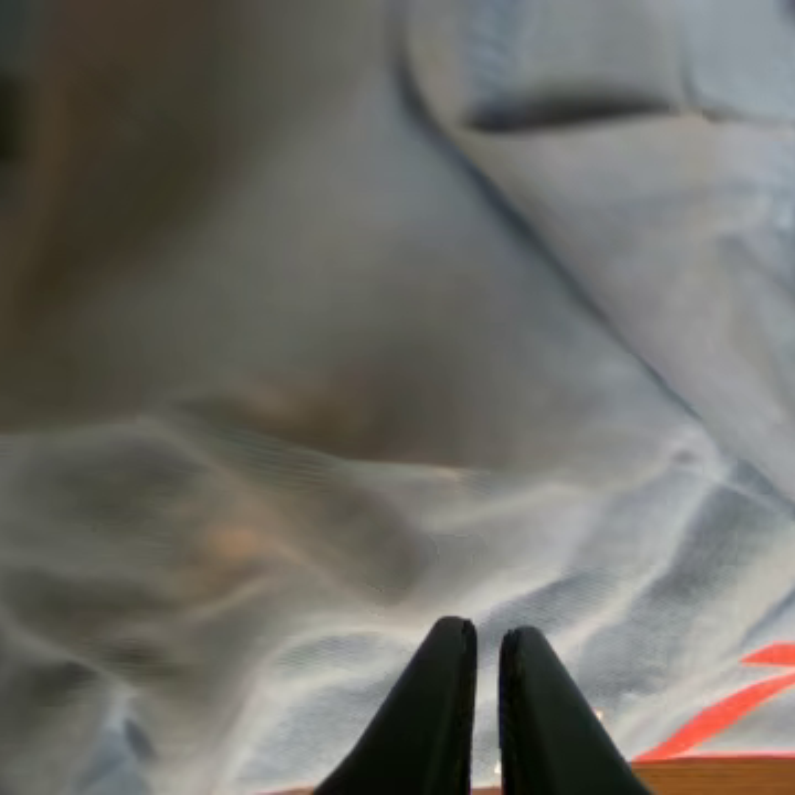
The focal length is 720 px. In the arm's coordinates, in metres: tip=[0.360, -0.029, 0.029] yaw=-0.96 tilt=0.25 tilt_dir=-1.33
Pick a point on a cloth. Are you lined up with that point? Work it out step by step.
Cloth: at (615, 321)
Where the gripper would land: (438, 482)
Error right in the image: about 0.030 m
Error up in the image: about 0.028 m
Image right, in the arm's axes = (cos(yaw), sin(yaw)) = (cos(-0.96), sin(-0.96)) = (0.574, -0.819)
Image up, in the arm's axes = (-sin(yaw), cos(yaw)) = (0.819, 0.574)
Move = error right * image right + error up * image up = 0.030 * (0.574, -0.819) + 0.028 * (0.819, 0.574) = (0.040, -0.008) m
Target = tip + move = (0.360, -0.029) + (0.040, -0.008) = (0.400, -0.037) m
Length of the move = sqrt(0.040^2 + (-0.008)^2) = 0.041 m
Lined up (within 0.02 m)? 0.041 >= 0.02, so no
